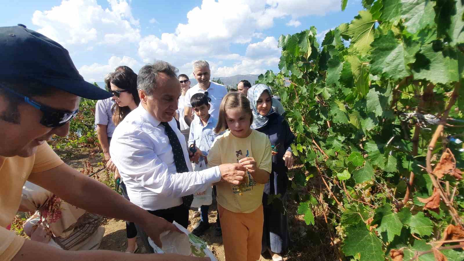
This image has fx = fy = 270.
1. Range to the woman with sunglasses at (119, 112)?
around 2.53 meters
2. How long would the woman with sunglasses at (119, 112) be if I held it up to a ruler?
around 1.64 meters
